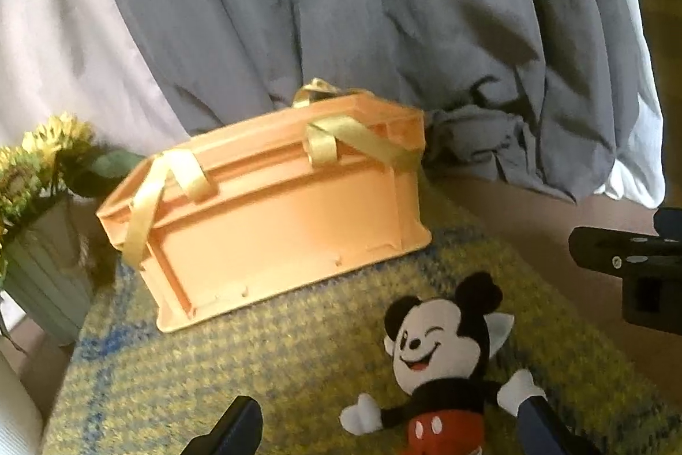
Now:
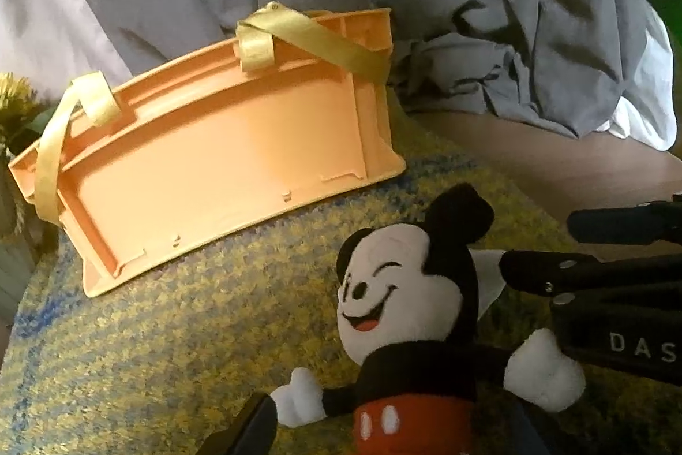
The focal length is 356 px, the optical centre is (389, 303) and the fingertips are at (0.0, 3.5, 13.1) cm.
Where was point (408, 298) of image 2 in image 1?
[448, 351]
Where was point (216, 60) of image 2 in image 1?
[288, 152]
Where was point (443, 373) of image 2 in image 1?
[467, 398]
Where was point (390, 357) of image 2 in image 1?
[435, 387]
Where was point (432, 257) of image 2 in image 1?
[462, 324]
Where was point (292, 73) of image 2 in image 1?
[348, 166]
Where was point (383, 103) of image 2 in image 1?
[415, 185]
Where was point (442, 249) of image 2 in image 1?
[468, 319]
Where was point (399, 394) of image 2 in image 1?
[442, 410]
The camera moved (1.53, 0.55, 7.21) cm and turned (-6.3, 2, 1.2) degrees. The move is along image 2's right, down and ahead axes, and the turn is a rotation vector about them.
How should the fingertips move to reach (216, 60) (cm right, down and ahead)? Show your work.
Same point in image 1: (288, 152)
Lens distortion: too large to triangulate
Depth ≈ 15.4 cm
Right of the camera ≈ -10.1 cm
Down from the camera ≈ -14.2 cm
From the fingertips = (right, down, depth) - fingertips = (-10.1, -14.2, 15.4) - (0.0, 3.5, 13.1) = (-10.1, -17.7, 2.3) cm
Between the fingers? no
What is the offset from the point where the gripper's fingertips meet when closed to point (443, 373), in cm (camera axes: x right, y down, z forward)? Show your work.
Same point in image 1: (467, 398)
Lens distortion: too large to triangulate
Depth ≈ 11.2 cm
Right of the camera = (x - centre x) × depth / focal length = (443 - 389) × 11.2 / 356 = 1.7 cm
Down from the camera = (y - centre y) × depth / focal length = (373 - 303) × 11.2 / 356 = 2.2 cm
From the fingertips = (right, down, depth) - fingertips = (1.7, 2.2, 11.2) - (0.0, 3.5, 13.1) = (1.7, -1.3, -1.9) cm
Between the fingers? maybe
